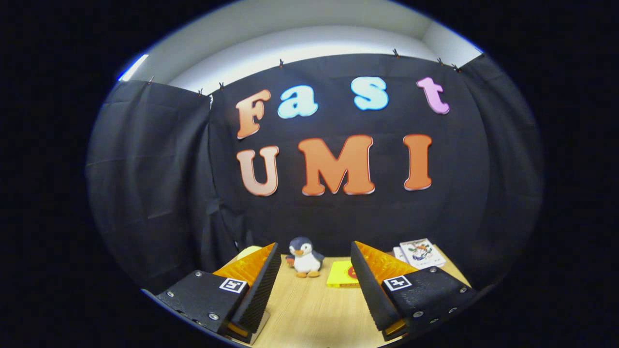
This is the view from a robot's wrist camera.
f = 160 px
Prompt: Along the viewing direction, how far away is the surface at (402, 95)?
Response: 696 mm

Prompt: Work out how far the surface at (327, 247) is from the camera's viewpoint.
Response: 859 mm

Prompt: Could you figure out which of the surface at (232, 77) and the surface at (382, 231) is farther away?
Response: the surface at (232, 77)

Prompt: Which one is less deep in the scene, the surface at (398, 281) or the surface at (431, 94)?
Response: the surface at (398, 281)

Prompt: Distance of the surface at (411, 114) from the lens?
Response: 695 mm

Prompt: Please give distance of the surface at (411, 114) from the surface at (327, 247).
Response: 1012 mm

